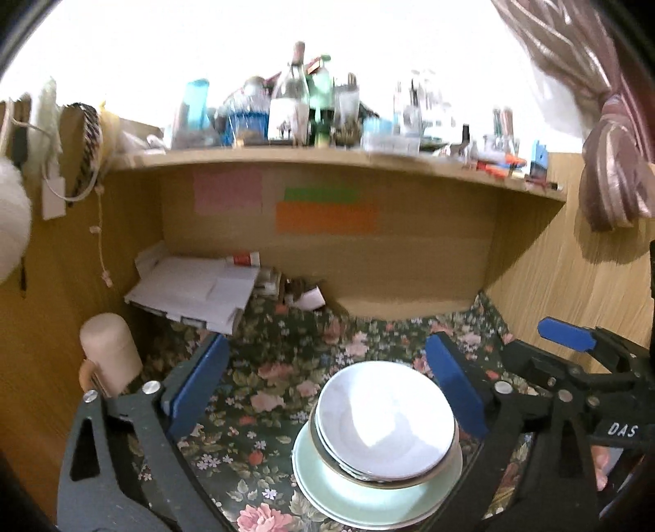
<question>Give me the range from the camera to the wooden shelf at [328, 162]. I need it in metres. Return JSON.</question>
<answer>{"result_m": 0.262}</answer>
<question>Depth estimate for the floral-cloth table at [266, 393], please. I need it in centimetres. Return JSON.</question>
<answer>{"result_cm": 34.0}</answer>
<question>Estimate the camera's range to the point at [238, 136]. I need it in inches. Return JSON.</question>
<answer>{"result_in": 10.2}</answer>
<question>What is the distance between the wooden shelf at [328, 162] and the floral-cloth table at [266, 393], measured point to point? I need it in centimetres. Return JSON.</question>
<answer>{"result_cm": 33.3}</answer>
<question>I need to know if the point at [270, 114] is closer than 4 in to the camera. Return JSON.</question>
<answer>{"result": false}</answer>
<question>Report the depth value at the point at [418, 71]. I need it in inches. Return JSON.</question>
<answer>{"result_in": 14.3}</answer>
